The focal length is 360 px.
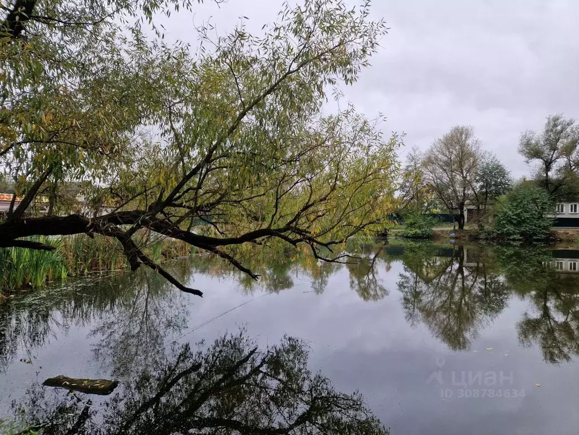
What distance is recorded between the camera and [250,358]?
16.6 feet

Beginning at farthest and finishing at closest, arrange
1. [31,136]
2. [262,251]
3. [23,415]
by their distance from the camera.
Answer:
1. [262,251]
2. [23,415]
3. [31,136]

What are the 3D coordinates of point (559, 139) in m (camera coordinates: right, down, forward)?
(19.02, -5.48, 25.53)

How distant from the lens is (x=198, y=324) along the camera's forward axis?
661 cm

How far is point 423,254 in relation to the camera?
18.2m

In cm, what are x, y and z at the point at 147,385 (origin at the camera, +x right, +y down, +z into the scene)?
(-164, 194, 419)

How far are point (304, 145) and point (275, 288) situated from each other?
6370mm

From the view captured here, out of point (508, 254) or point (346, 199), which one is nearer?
point (346, 199)

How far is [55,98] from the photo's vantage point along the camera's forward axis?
293 cm

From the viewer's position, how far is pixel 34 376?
4.30 meters

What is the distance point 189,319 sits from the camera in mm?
6914

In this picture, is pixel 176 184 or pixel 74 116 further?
pixel 176 184

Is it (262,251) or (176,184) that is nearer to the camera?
(176,184)

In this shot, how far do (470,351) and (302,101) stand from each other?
14.3 ft

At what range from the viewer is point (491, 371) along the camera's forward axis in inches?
185

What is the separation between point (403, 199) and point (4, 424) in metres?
5.26

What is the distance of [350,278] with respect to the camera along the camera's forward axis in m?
11.4

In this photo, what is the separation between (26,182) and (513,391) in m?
5.62

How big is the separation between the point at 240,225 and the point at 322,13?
10.4 feet

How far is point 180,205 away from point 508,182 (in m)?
28.9

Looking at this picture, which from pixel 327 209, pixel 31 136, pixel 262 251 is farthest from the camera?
pixel 262 251

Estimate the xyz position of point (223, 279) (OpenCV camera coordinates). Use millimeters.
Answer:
(-2005, 1869, 10938)

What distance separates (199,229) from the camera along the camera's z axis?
5.86 meters
